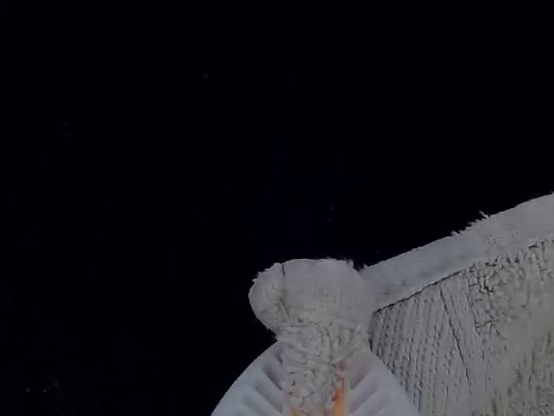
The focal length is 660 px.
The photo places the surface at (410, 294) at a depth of 6 inches.
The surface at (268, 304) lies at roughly 6 inches from the camera.
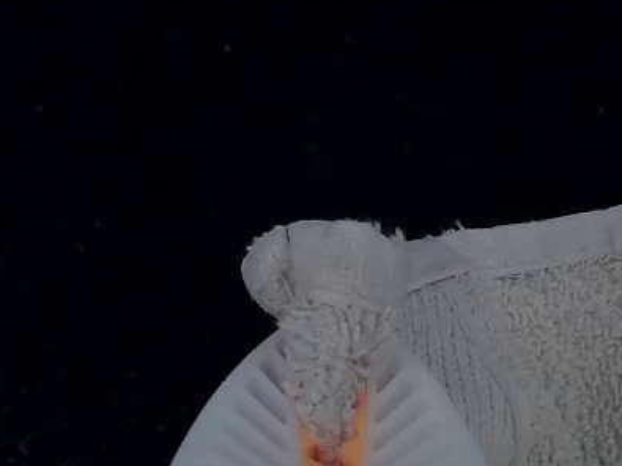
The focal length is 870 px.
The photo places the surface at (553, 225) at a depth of 6 inches.
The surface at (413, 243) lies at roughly 6 inches from the camera.
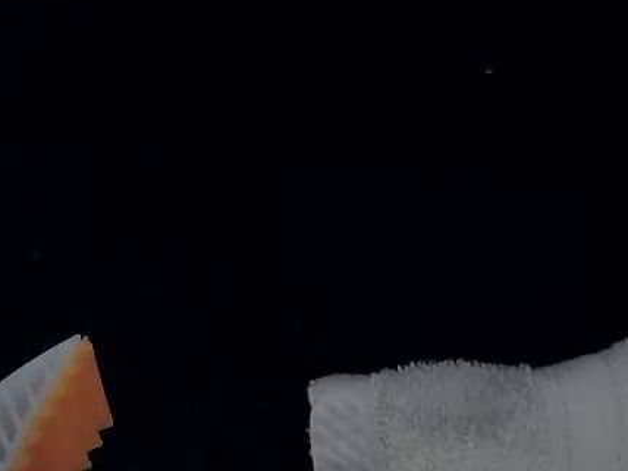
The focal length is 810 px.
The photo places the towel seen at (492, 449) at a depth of 8 inches.
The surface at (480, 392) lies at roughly 8 inches from the camera.
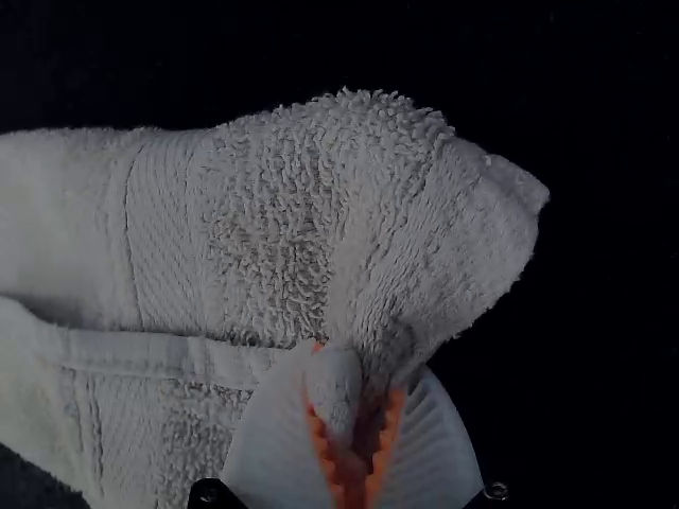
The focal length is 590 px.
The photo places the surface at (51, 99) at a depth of 7 inches.
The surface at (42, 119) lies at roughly 7 inches from the camera.
